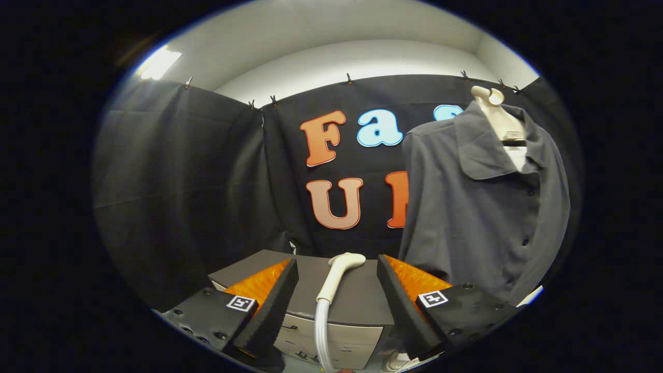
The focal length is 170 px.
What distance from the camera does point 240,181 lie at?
0.803m

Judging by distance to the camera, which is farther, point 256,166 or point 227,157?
point 256,166

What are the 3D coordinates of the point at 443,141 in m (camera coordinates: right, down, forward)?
(0.160, -0.081, 0.203)

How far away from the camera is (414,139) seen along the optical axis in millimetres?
259

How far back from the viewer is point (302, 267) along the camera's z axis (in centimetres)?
46.3

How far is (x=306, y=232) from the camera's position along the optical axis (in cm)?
106.9

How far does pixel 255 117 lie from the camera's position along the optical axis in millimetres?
914

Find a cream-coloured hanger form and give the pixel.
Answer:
[499, 121]

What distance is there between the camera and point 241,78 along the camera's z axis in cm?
122.0

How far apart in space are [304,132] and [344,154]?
0.303 meters

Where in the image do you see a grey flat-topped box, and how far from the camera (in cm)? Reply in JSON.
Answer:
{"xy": [357, 300], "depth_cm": 28.2}

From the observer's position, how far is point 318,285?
358 millimetres

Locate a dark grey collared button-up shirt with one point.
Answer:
(482,207)

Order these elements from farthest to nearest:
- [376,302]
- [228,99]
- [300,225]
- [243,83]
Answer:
[243,83]
[300,225]
[228,99]
[376,302]

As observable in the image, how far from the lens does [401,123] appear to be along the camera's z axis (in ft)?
2.604

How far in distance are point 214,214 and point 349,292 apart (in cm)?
69.9

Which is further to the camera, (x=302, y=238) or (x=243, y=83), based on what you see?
(x=243, y=83)

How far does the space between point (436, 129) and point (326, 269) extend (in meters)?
0.488

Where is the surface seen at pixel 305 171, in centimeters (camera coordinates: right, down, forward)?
(-18.8, -12.3, 99.7)

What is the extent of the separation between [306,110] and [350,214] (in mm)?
789
